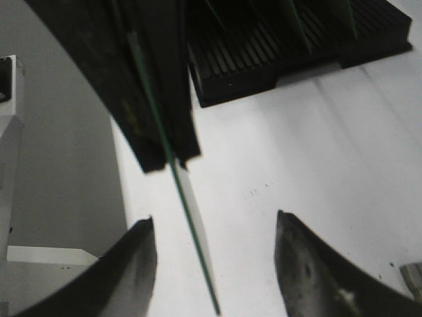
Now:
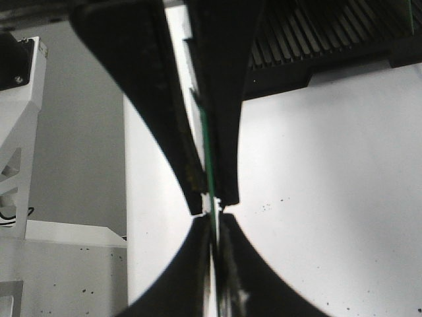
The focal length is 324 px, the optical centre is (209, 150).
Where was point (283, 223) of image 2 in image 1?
[268, 203]
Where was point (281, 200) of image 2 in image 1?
[266, 185]
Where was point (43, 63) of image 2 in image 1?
[21, 80]
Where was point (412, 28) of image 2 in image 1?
[356, 34]
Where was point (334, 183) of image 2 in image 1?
[307, 166]
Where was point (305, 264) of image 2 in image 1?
hidden
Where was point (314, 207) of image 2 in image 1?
[293, 187]
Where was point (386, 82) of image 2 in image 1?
[339, 80]
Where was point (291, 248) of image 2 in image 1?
hidden
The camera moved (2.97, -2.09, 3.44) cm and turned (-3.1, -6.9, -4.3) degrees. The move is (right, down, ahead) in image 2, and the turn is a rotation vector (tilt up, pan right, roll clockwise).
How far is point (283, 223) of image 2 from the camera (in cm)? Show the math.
Same point in image 1: (268, 203)
Lens distortion: small
With the camera's turn undone = (268, 203) rotated by (3.1, 6.9, 4.3) degrees = (305, 192)
Disparity in y = 192 - 223 = -31 px
Pixels from centre = 192 - 150 = 42 px
Depth = (focal length * move down - pixels from centre * move ahead) / disparity = (324 * (-2.09) - 42 * 3.44) / (-31) = (-677.16 - 144.48) / (-31) = -821.64 / (-31) = 26.5 cm
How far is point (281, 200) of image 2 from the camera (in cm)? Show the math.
Same point in image 1: (266, 185)
Lens distortion: small
With the camera's turn undone = (266, 185) rotated by (3.1, 6.9, 4.3) degrees = (305, 174)
Disparity in y = 174 - 200 = -26 px
Pixels from centre = 174 - 150 = 24 px
Depth = (focal length * move down - pixels from centre * move ahead) / disparity = (324 * (-2.09) - 24 * 3.44) / (-26) = (-677.16 - 82.56) / (-26) = -759.72 / (-26) = 29.2 cm
